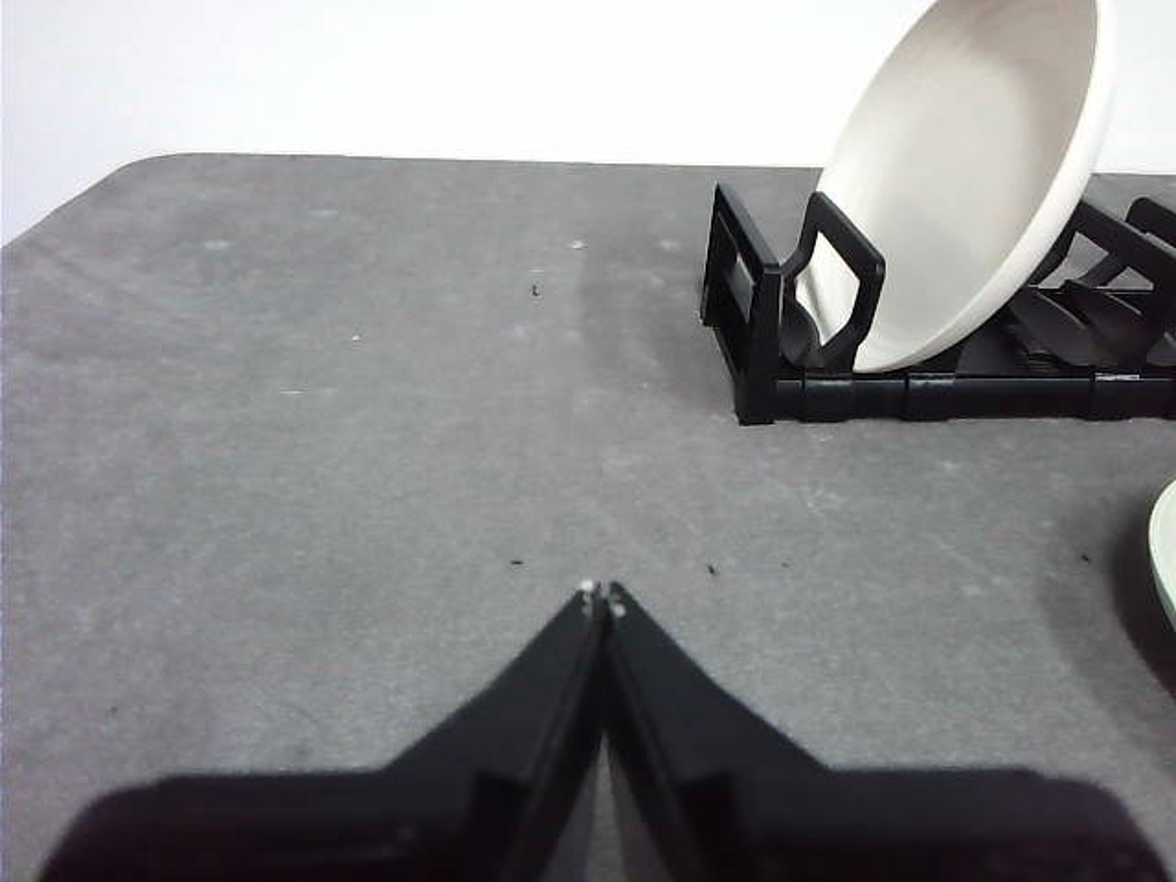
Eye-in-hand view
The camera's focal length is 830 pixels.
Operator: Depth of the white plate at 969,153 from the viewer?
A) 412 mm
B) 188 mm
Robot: A
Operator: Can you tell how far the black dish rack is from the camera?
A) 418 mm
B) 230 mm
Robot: A
